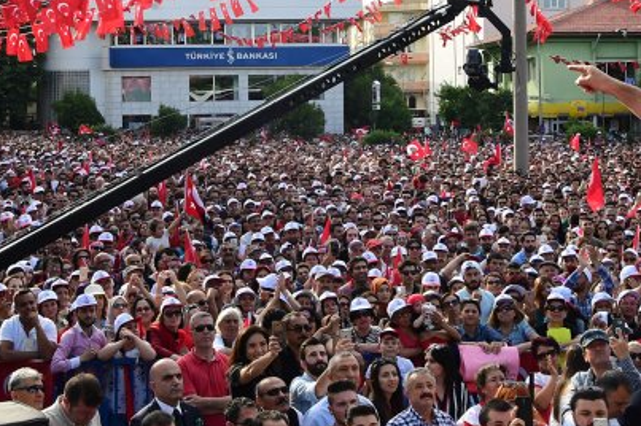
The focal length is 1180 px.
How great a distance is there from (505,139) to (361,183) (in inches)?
552

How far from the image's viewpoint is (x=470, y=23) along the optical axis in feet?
16.8

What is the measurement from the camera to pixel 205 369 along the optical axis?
29.1 feet

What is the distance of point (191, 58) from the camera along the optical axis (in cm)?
6804

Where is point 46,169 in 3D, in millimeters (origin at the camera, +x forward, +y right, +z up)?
(29167, -6764, 1084)

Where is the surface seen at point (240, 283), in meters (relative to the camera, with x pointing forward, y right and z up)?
(12.87, -0.86, -0.75)

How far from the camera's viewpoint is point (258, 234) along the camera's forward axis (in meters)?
16.8

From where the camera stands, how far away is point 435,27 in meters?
3.82

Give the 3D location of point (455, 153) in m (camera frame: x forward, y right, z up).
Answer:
(35.66, 4.05, 1.81)

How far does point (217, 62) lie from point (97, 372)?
198ft

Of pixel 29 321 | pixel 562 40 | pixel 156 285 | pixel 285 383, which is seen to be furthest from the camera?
pixel 562 40

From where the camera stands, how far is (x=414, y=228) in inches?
709

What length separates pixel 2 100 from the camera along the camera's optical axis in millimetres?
64934

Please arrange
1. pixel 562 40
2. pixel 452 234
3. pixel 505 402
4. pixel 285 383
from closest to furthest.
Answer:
pixel 505 402 < pixel 285 383 < pixel 452 234 < pixel 562 40

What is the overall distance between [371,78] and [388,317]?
54.9 m

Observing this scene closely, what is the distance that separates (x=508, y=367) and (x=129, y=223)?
10.4m

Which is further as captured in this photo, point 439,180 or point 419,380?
point 439,180

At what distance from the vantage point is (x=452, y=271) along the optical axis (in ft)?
44.8

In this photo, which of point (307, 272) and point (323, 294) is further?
point (307, 272)

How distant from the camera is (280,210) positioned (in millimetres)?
21073

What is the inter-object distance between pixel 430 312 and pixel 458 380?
76cm

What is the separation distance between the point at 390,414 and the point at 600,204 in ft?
36.2

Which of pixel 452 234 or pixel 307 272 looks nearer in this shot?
pixel 307 272
